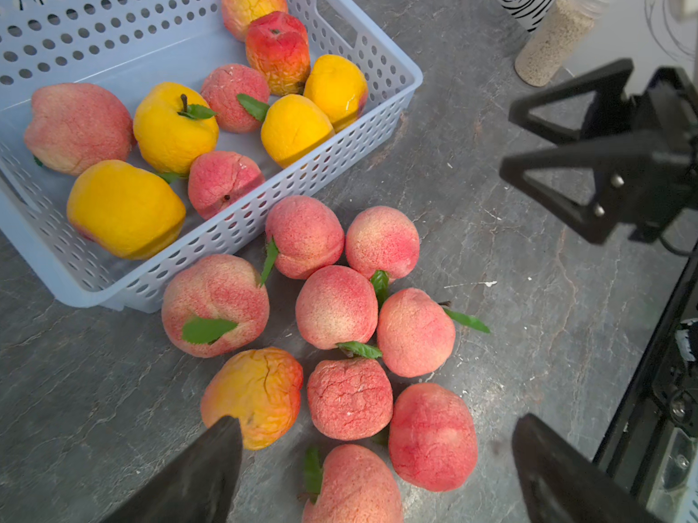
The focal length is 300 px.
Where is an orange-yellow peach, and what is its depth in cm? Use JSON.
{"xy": [251, 395], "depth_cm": 20.2}
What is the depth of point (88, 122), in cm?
23.8
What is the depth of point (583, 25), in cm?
40.7
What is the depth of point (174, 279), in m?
0.220
